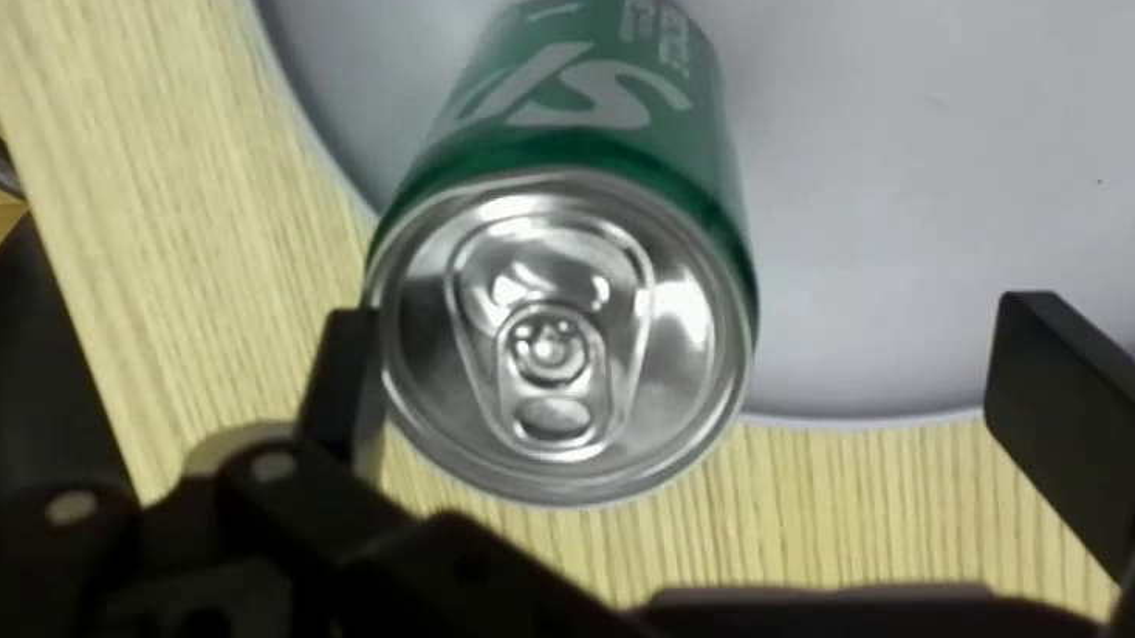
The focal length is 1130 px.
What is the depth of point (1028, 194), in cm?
25.2
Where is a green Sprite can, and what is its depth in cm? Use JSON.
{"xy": [559, 285], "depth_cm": 15.3}
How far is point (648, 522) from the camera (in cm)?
29.7
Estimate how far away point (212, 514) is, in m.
0.111
